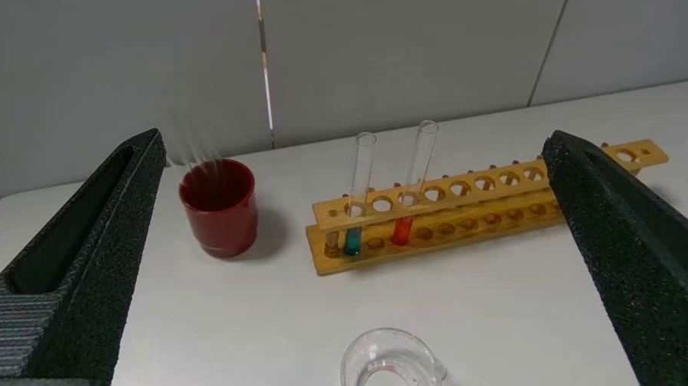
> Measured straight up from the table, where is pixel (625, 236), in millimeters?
400 millimetres
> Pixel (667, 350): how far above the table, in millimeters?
397 millimetres
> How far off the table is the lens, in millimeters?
477 millimetres
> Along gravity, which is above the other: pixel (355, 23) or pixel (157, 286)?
Pixel (355, 23)
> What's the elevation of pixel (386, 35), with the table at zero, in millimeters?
135 millimetres
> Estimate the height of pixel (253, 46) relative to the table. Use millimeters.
146 millimetres
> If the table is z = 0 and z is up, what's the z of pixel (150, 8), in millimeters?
213 millimetres
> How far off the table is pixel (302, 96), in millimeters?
60 millimetres
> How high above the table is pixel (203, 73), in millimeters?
120 millimetres
